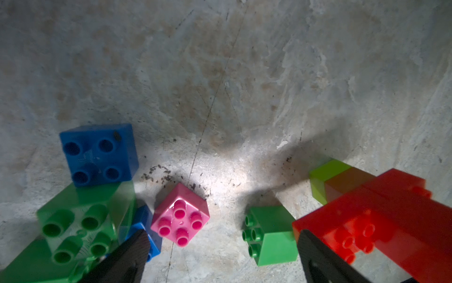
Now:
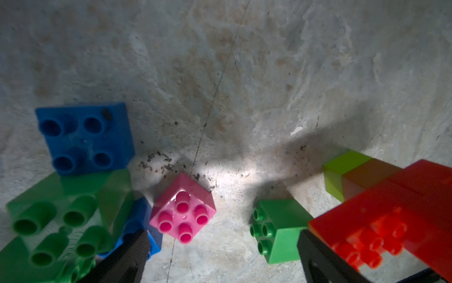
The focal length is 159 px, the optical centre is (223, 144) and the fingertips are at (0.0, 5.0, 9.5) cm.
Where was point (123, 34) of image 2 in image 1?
[131, 69]
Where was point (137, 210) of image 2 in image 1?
[139, 216]
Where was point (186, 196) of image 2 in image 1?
[183, 204]
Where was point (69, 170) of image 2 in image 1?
[85, 183]
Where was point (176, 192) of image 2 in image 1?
[175, 200]
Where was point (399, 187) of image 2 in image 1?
[370, 192]
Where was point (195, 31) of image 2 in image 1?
[191, 64]
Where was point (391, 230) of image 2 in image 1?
[361, 230]
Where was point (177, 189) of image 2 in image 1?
[175, 197]
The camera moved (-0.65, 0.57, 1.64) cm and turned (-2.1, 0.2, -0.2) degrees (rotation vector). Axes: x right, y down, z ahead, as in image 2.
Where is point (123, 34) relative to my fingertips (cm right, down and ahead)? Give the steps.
Match in image 1: (131, 69)
Lens distortion: small
Corrected for the turn = (131, 69) rotated by (2.1, -0.2, 0.2) degrees = (129, 61)
Parallax in y = 61 − 34 = 27 px
Pixels from centre = 61 − 144 = -83 px
Depth = (focal length × move down − pixels from centre × move ahead) / parallax = (159 × 0.57 − (-83) × 1.64) / 27 = (90.63 − (-136.12)) / 27 = 226.75 / 27 = 8.4 cm
Right of the camera ≈ -5.3 cm
Down from the camera ≈ -5.5 cm
Offset = (right, down, depth) − fingertips = (-5.3, -5.5, 8.4) − (0.0, 5.0, 9.5) = (-5.3, -10.5, -1.1) cm
Between the fingers? no
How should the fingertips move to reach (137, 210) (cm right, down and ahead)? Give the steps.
Match in image 1: (139, 216)
Lens distortion: small
Corrected for the turn = (139, 216) rotated by (2.1, -0.2, 0.2) degrees = (139, 209)
Parallax in x = 139 − 137 = 2 px, too small to triangulate
Estimated depth ≈ 10.5 cm
Right of the camera ≈ -5.7 cm
Down from the camera ≈ 4.1 cm
Offset = (right, down, depth) − fingertips = (-5.7, 4.1, 10.5) − (0.0, 5.0, 9.5) = (-5.7, -0.9, 1.0) cm
Between the fingers? no
